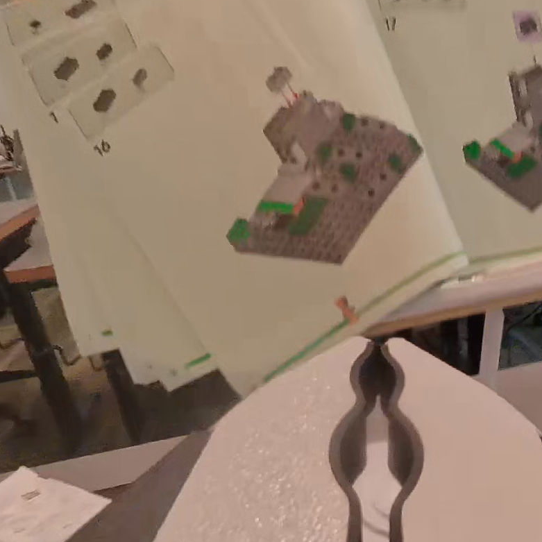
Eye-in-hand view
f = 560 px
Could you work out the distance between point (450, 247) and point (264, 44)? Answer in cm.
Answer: 13.3 cm.
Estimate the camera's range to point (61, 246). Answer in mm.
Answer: 316 mm.
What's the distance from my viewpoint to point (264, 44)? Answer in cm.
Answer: 30.2 cm.
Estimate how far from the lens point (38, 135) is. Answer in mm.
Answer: 324 mm.
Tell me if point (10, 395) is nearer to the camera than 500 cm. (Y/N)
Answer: Y.
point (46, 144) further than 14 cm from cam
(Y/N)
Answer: Y.
